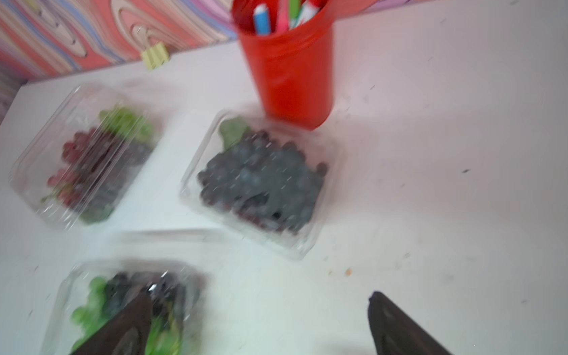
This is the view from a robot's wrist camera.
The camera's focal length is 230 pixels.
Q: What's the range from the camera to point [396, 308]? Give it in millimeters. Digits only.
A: 84
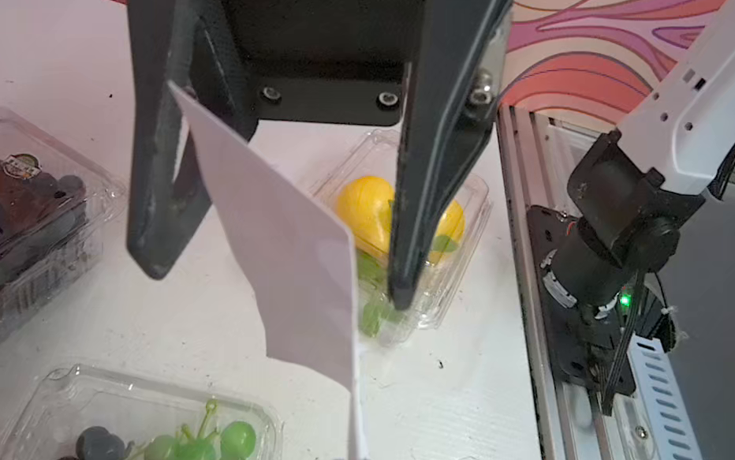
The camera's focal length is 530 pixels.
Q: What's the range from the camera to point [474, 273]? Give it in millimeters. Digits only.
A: 498
